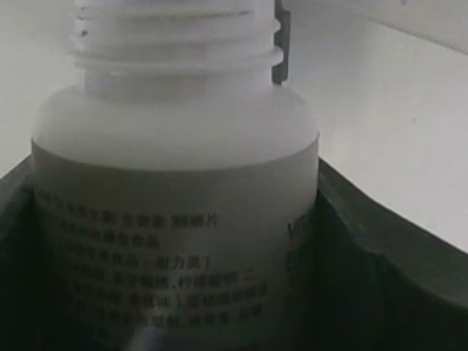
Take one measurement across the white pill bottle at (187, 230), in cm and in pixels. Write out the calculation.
Physical size ≈ 4.3 cm
Edges: (42, 230), (307, 230)
Apparent size = 307 - 42 = 265 px
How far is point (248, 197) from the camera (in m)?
0.097
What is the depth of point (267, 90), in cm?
10.6
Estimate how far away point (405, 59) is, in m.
0.178
